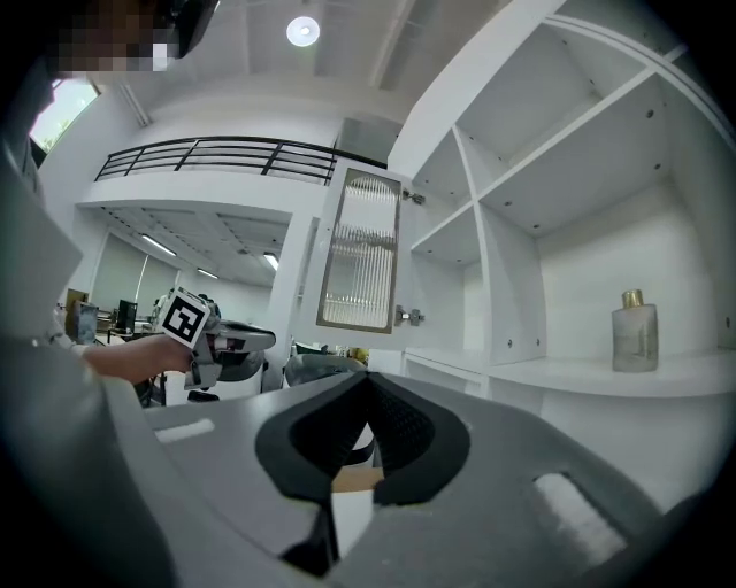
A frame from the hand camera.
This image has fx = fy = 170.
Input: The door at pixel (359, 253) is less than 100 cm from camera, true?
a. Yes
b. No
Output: a
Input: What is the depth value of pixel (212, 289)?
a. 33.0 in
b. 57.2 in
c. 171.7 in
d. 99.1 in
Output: c
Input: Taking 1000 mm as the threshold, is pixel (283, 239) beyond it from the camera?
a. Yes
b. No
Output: a
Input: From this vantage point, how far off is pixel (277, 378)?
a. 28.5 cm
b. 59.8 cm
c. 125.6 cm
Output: c
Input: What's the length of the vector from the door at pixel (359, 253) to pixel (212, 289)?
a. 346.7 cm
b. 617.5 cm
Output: b
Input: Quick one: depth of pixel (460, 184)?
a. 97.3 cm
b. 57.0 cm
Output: b
